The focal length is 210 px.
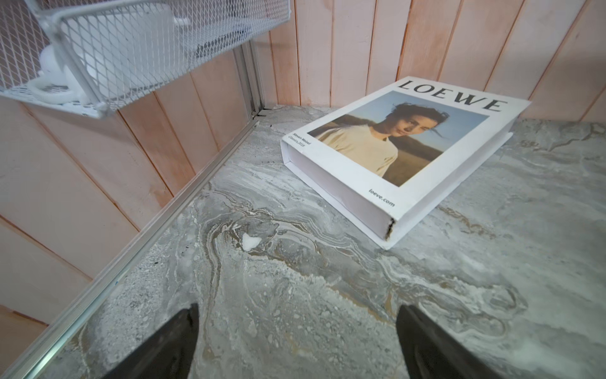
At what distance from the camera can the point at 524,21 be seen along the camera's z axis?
0.29m

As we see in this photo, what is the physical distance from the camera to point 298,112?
0.41m

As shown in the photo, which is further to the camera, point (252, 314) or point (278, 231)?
point (278, 231)

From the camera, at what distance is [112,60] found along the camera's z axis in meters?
0.14

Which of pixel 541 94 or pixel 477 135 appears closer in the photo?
pixel 477 135

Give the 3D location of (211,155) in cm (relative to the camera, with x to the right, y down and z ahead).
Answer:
(-16.1, -6.6, 39.6)

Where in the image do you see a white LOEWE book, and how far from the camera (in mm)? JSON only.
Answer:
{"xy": [393, 153], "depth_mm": 223}

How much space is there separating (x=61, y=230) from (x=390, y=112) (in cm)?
39.0

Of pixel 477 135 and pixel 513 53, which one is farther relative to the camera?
pixel 513 53

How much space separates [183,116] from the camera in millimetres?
325

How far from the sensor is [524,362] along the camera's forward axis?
0.438 ft

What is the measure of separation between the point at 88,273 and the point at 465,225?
39.7 cm

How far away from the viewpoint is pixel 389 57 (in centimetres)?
36.6

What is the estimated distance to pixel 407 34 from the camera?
0.34 metres

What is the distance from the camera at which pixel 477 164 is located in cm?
25.7

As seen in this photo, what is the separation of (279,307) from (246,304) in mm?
27

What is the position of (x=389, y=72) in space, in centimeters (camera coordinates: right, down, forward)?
(16.3, -20.3, 37.8)

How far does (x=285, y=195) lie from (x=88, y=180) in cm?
21.0
